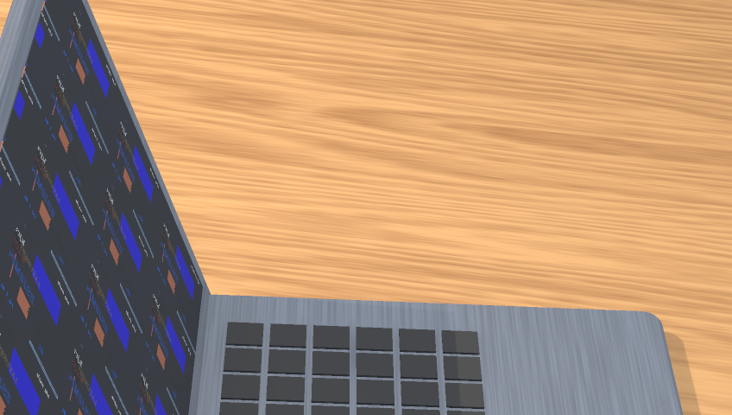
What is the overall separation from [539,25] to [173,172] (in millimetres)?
273

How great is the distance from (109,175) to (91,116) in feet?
0.08

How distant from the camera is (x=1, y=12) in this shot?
112.3 centimetres

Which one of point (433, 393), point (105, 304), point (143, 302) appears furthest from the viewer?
point (433, 393)

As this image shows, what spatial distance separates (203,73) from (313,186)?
130mm

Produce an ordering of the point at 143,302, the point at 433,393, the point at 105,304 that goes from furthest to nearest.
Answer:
the point at 433,393
the point at 143,302
the point at 105,304

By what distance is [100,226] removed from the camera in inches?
28.81

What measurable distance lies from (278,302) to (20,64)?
0.731 feet

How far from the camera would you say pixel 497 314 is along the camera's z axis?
0.87m

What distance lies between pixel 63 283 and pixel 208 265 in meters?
0.24

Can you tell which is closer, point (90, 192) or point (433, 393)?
point (90, 192)

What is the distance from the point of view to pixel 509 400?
2.689 feet

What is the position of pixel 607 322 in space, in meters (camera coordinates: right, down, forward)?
(0.109, 0.052, 0.871)

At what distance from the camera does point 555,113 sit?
1.06 m

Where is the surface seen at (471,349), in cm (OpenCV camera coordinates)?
(4.6, 6.2, 84.7)

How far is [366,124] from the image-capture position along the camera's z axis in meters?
1.04

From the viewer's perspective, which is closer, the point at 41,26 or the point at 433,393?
the point at 41,26

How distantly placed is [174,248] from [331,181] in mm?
168

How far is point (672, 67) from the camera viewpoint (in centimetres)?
110.9

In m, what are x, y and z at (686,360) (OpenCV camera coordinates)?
(0.145, 0.069, 0.871)

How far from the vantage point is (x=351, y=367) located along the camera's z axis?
834mm

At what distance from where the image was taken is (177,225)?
84.8cm
